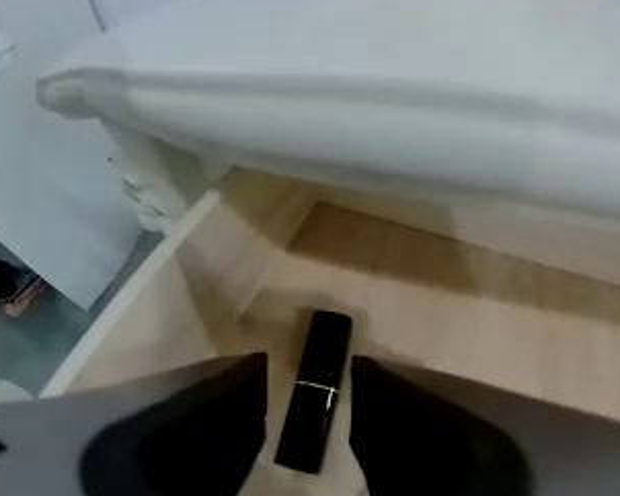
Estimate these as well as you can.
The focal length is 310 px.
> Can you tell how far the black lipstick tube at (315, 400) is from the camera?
5.7 in, roughly.
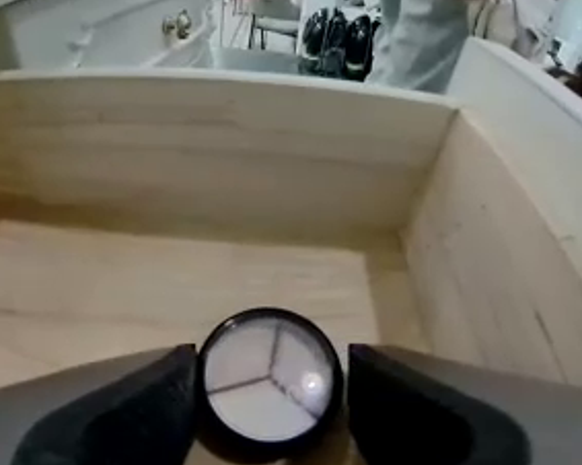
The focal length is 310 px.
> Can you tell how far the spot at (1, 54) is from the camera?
3.8 in, roughly.
